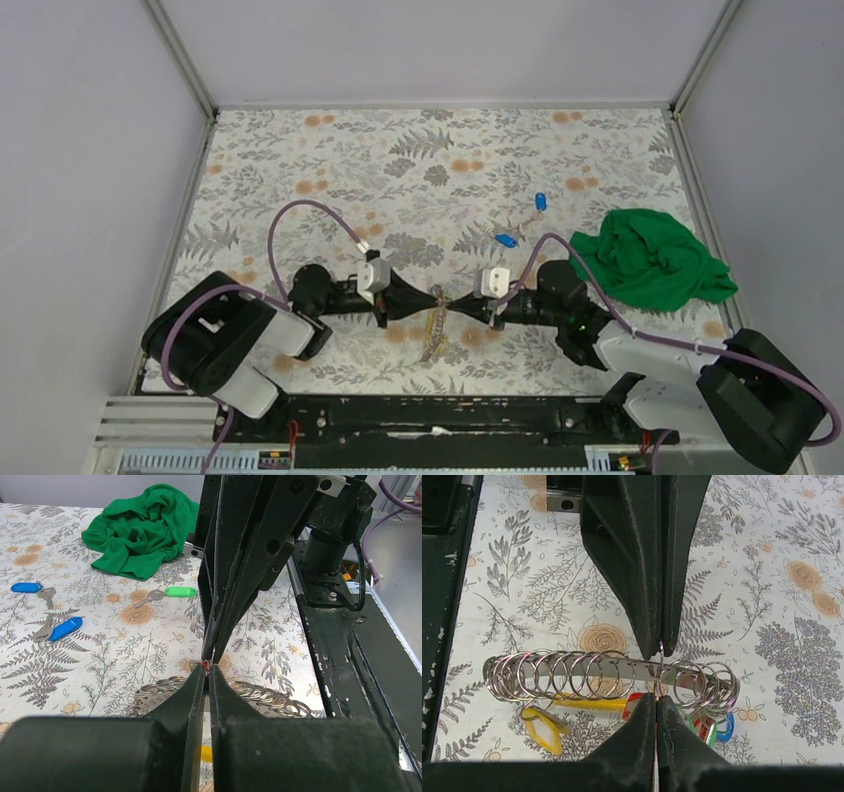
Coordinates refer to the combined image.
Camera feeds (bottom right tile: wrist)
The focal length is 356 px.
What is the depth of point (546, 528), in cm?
33.8
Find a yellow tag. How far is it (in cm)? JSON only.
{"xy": [541, 727], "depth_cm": 24.1}
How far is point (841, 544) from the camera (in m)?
0.425
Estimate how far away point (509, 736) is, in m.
0.240
